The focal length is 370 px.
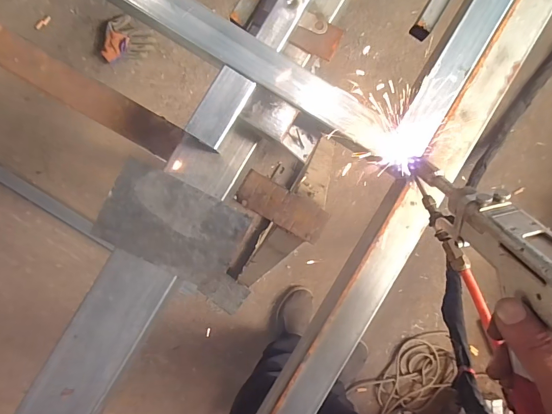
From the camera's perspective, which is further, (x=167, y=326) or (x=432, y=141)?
(x=167, y=326)

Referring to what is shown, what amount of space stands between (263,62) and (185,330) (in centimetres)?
99.1

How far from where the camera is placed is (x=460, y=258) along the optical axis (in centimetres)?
33.2

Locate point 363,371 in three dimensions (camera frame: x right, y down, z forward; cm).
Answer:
(28.8, 53.9, 121.3)

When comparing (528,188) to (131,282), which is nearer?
(131,282)

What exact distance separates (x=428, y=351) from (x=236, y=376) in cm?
64.1

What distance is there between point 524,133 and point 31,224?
1.612 meters

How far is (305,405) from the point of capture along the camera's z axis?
0.401 metres

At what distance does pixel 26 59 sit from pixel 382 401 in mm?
1326

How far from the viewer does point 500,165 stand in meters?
1.260

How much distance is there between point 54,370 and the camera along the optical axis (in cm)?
42.6

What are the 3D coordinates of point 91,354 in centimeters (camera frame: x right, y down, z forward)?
(-20.9, 16.7, 42.5)

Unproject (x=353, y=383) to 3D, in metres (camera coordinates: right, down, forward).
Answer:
(0.253, 0.577, 1.208)

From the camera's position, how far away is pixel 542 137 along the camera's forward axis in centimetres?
122.5

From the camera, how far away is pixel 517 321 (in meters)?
0.238

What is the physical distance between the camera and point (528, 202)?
4.060 ft

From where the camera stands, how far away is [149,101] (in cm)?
115.3

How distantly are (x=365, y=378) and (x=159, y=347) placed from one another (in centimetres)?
67.5

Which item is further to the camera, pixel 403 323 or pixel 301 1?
pixel 403 323

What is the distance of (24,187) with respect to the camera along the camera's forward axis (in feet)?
3.762

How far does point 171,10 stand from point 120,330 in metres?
0.353
